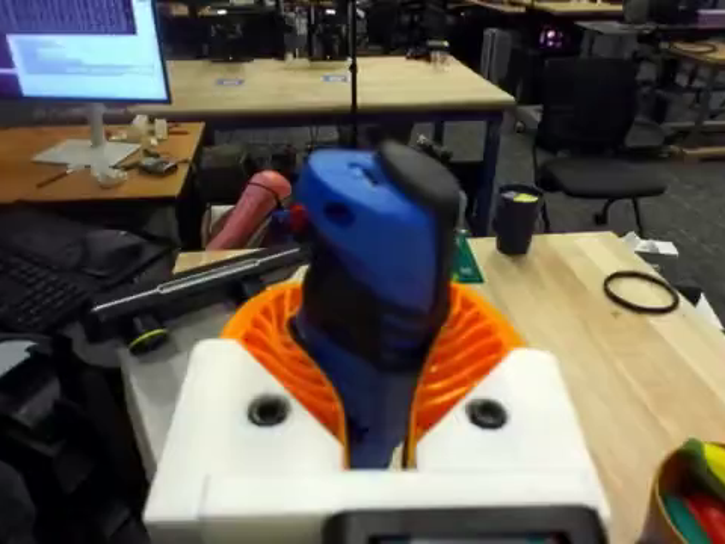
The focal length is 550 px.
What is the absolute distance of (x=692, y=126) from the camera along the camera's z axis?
398.2 centimetres

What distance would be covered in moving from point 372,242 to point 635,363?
66.5cm

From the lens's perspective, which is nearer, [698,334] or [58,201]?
[698,334]

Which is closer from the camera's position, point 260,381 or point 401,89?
point 260,381

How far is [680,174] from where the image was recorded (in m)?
3.56

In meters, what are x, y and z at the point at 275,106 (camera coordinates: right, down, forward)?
(-0.320, -0.610, 2.025)

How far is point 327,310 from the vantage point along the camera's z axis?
0.468 ft

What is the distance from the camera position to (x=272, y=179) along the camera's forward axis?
1042 millimetres

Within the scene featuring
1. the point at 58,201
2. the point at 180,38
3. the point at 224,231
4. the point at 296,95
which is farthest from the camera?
the point at 180,38

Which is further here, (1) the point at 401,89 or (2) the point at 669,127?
(2) the point at 669,127

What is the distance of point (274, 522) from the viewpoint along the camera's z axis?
0.09 metres

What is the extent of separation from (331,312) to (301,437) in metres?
0.04

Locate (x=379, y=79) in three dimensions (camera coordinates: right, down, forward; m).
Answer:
(0.075, -0.837, 2.386)

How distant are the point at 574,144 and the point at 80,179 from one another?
209.5cm

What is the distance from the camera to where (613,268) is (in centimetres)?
87.8

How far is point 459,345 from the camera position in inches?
5.36

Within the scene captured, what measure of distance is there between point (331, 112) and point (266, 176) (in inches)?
42.72

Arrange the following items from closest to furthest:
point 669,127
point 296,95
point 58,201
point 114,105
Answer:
1. point 58,201
2. point 114,105
3. point 296,95
4. point 669,127

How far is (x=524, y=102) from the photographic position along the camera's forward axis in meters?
4.26

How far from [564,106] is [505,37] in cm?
194.7

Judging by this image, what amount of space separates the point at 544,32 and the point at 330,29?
6.562ft

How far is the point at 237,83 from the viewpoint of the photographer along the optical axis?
230.7 centimetres

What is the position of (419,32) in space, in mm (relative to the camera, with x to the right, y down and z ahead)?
(420, -1783, 4083)
